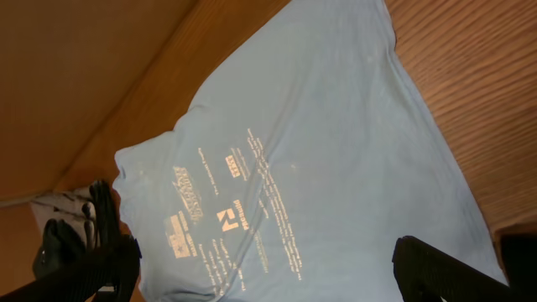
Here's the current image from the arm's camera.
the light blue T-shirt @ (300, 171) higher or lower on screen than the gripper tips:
Higher
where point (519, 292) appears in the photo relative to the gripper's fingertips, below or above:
Below
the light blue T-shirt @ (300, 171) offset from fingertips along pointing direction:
30.0 cm
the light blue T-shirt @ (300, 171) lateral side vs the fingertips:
Right
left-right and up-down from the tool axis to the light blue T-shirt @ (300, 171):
Right by 5.1 cm; down by 13.5 cm
